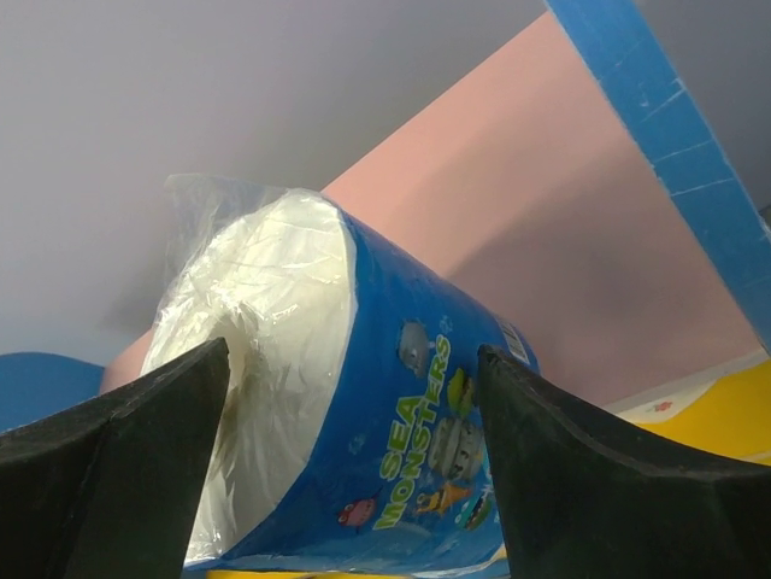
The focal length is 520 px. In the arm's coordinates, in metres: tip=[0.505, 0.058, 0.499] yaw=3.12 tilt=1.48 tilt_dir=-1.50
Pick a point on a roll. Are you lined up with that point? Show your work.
Roll: at (381, 411)
Going straight down, the gripper lands at: (349, 352)
Gap right in the image ≈ 0.013 m
Gap up in the image ≈ -0.021 m
Image right, in the arm's axes = (cos(yaw), sin(yaw)) = (cos(3.12), sin(3.12)) = (-1.000, 0.022)
Image up, in the arm's axes = (-sin(yaw), cos(yaw)) = (-0.022, -1.000)
Move = gap right · image right + gap up · image up = 0.013 · (-1.000, 0.022) + (-0.021) · (-0.022, -1.000) = (-0.013, 0.021) m
Target = tip + move = (0.505, 0.058) + (-0.013, 0.021) = (0.492, 0.079) m
Distance to move = √((-0.013)² + 0.021²) = 0.025 m
Lined up (within 0.02 m)? 0.025 ≥ 0.02, so no
